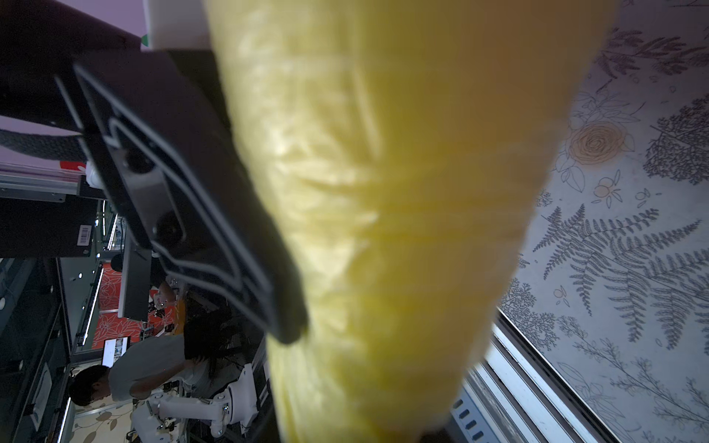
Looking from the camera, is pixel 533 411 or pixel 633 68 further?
pixel 533 411

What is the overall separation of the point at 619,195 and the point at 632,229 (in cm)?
3.0

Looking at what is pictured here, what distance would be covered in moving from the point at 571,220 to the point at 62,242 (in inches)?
39.93

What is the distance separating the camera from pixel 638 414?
0.683 feet

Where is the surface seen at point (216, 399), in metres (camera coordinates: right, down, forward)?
(-0.439, 0.561, 0.818)

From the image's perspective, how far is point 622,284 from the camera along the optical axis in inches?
8.67

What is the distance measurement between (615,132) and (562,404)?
0.25 metres

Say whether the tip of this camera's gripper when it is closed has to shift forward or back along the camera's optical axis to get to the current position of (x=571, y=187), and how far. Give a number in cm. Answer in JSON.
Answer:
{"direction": "forward", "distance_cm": 15.7}

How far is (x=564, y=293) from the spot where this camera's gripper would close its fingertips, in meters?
0.27

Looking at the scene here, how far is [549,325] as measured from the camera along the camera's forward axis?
0.847 feet

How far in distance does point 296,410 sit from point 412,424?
0.03 metres

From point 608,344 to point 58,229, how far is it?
3.426ft

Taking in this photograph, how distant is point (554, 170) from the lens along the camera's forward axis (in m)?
0.26

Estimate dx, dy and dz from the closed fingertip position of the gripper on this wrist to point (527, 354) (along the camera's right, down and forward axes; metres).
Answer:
(0.194, 0.090, 0.176)

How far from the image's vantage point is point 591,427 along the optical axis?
229 mm

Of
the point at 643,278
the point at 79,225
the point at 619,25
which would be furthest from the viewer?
the point at 79,225

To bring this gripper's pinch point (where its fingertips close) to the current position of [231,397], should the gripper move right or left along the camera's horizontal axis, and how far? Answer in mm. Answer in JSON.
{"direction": "left", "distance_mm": 386}

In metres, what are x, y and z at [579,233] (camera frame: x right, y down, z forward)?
(0.228, 0.015, 0.245)

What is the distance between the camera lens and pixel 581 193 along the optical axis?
9.67 inches

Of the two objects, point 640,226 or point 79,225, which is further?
point 79,225

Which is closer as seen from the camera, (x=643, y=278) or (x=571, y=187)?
(x=643, y=278)

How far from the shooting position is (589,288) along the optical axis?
236mm

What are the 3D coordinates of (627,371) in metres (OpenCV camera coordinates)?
(0.241, 0.125, 0.214)

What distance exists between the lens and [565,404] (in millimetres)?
243

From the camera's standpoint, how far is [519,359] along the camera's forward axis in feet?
0.91

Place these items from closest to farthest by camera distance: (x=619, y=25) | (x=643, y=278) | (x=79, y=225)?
1. (x=643, y=278)
2. (x=619, y=25)
3. (x=79, y=225)

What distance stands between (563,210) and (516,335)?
136 millimetres
